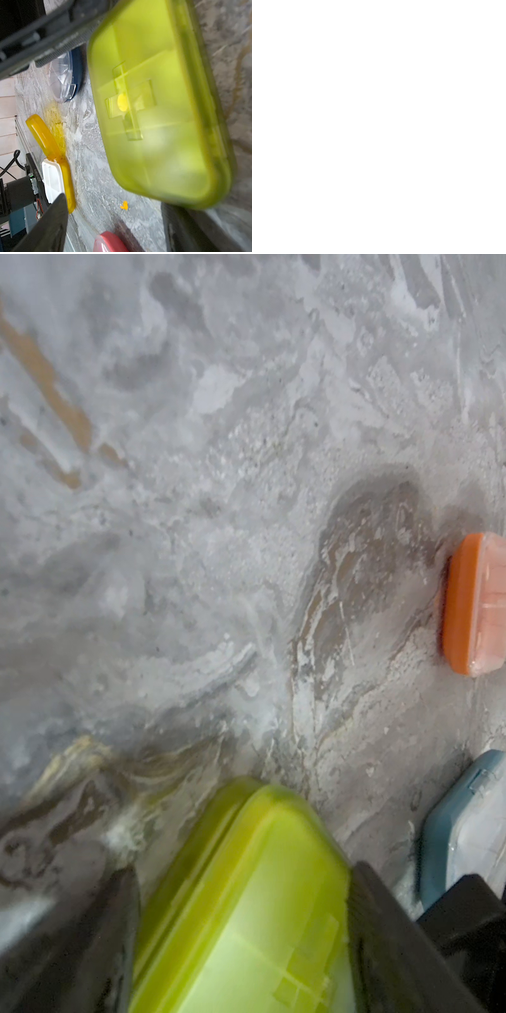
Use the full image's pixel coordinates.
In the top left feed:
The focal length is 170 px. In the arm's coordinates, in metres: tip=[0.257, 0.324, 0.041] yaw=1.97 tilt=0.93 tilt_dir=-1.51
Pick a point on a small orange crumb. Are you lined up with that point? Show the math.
Small orange crumb: at (124, 205)
Going straight down, the gripper lands at: (131, 194)
Offset right in the picture ~ -0.029 m
Offset up in the picture ~ -0.035 m
Picture right, in the arm's axes = (cos(yaw), sin(yaw)) = (cos(1.97), sin(1.97)) = (-0.389, 0.921)
Picture up, in the arm's axes = (-sin(yaw), cos(yaw)) = (-0.921, -0.389)
Move = offset right * picture right + offset up * picture up = -0.029 * (-0.389, 0.921) + (-0.035) * (-0.921, -0.389) = (0.044, -0.013) m
Goal = tip + move = (0.257, 0.324) + (0.044, -0.013) = (0.301, 0.311) m
Length of the move = sqrt(0.044**2 + (-0.013)**2) = 0.046 m
Lined up (within 0.02 m)? 0.046 >= 0.02, so no
